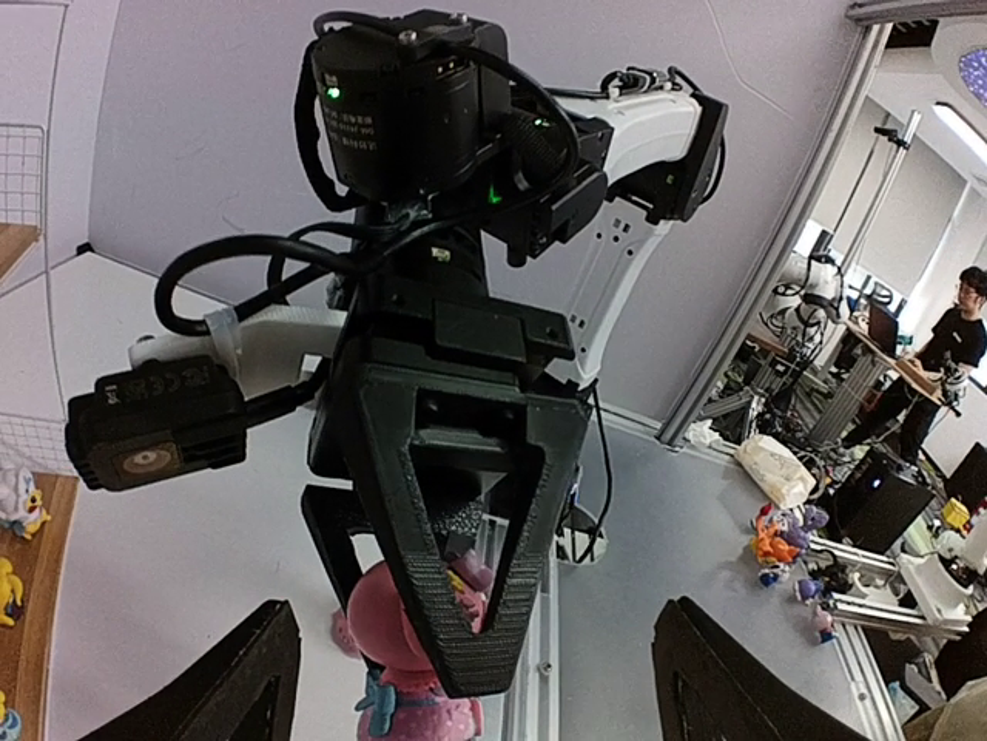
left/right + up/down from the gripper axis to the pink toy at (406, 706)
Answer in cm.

1.9 centimetres to the left / 4.7 centimetres down.

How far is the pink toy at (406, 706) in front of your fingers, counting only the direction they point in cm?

Approximately 0.7 centimetres.

